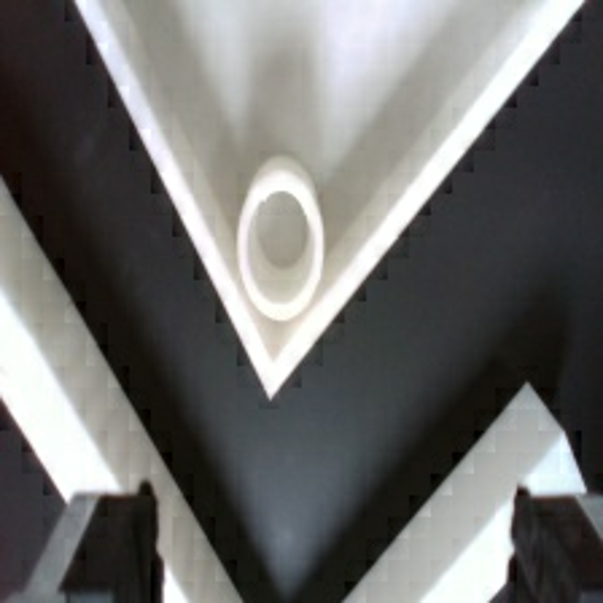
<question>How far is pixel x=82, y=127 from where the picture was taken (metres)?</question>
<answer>0.175 m.</answer>
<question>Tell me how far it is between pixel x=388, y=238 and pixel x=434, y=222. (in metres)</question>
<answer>0.041 m.</answer>
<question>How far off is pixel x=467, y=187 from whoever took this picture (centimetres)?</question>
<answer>18.6 cm.</answer>
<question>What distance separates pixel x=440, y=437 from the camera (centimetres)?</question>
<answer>20.6 cm.</answer>
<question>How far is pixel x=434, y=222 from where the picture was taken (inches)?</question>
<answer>7.4 in.</answer>
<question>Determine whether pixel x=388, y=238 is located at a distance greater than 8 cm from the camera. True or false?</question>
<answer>True.</answer>
